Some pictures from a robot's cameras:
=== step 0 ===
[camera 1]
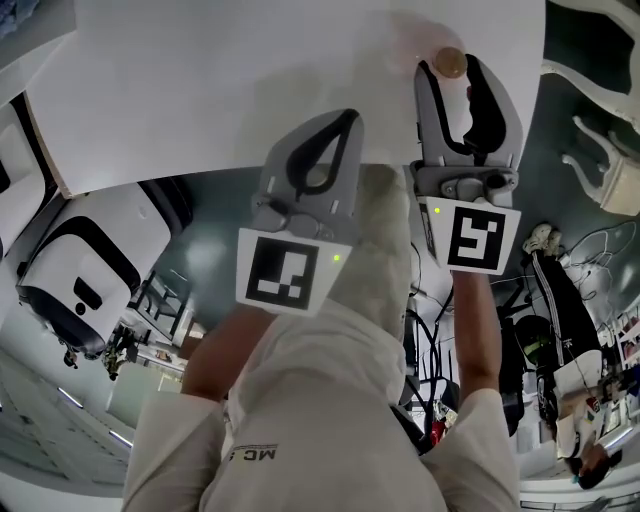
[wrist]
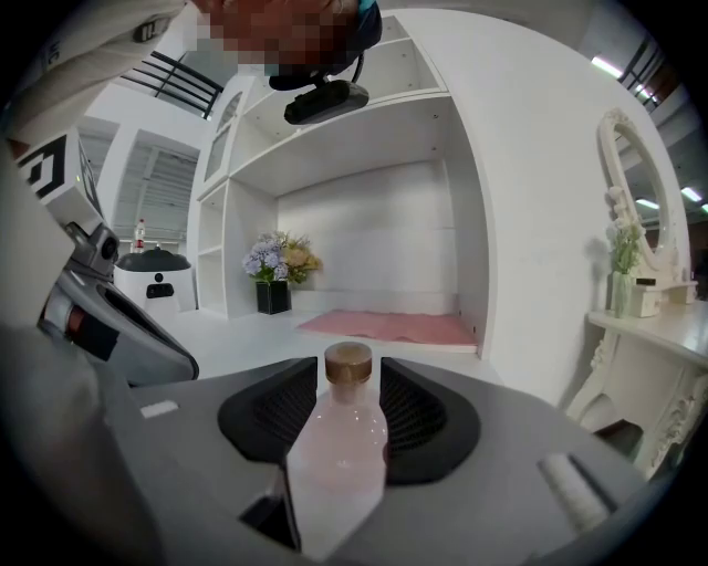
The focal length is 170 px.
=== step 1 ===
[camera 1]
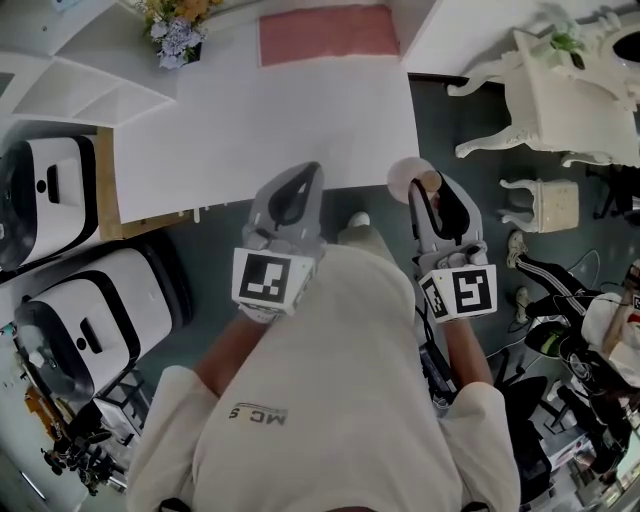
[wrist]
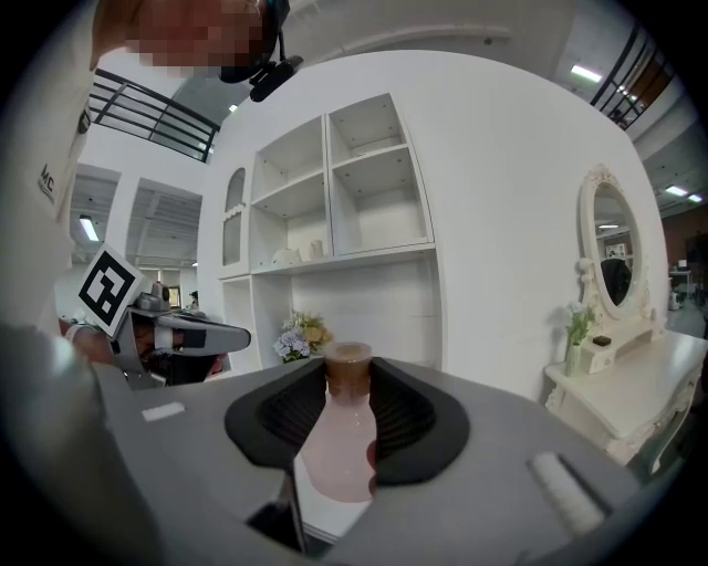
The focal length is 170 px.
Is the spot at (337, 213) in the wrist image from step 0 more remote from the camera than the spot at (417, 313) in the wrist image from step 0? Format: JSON {"estimate": true}
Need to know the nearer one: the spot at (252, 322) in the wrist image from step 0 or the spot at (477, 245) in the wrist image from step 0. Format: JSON {"estimate": "spot at (477, 245) in the wrist image from step 0"}
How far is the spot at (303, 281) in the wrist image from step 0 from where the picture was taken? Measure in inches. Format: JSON {"estimate_in": 27}
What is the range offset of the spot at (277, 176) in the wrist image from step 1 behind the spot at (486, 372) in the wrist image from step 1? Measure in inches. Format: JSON {"estimate_in": 9}
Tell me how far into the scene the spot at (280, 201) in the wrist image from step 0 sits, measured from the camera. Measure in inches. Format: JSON {"estimate_in": 28}
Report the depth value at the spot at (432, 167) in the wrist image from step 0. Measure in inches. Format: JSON {"estimate_in": 19}
